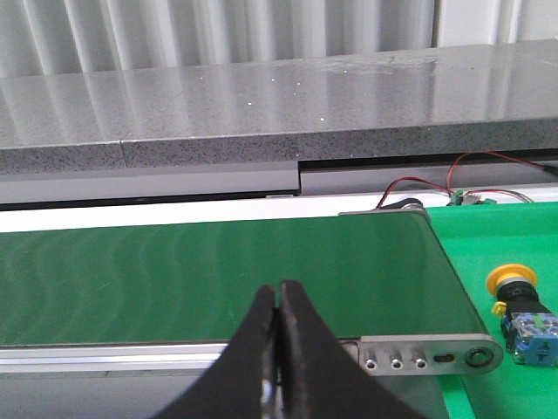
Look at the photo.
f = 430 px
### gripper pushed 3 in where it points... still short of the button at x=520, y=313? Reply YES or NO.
YES

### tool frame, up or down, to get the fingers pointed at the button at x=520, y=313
Down

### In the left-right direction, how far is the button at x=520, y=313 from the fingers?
Right 17.4 cm

